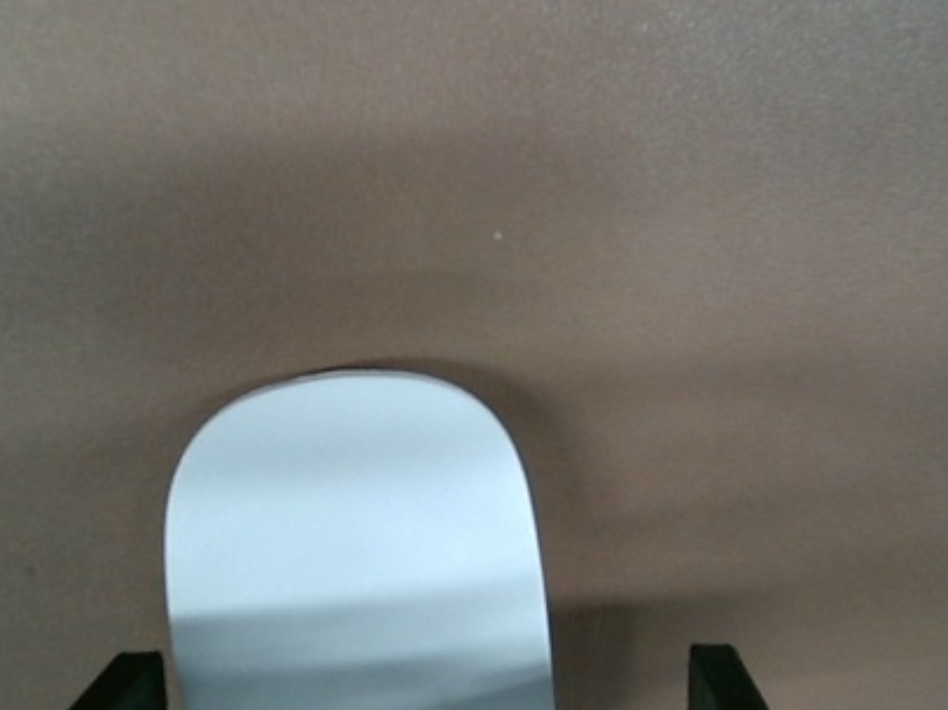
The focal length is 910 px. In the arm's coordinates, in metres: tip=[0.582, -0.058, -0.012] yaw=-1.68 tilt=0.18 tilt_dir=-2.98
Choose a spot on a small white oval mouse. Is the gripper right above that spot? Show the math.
Small white oval mouse: pixel (367, 622)
Where the gripper would land: (431, 667)
Offset right in the picture: about -0.008 m
Offset up in the picture: about 0.021 m
Picture right, in the arm's axes = (cos(yaw), sin(yaw)) = (cos(-1.68), sin(-1.68)) = (-0.109, -0.994)
Picture up, in the arm's axes = (-sin(yaw), cos(yaw)) = (0.994, -0.109)
Move = offset right * picture right + offset up * picture up = -0.008 * (-0.109, -0.994) + 0.021 * (0.994, -0.109) = (0.022, 0.006) m
New position = tip + move = (0.582, -0.058) + (0.022, 0.006) = (0.604, -0.052) m
Length of the move = sqrt(0.022^2 + 0.006^2) = 0.023 m
Lined up (within 0.02 m)? 0.023 >= 0.02, so no
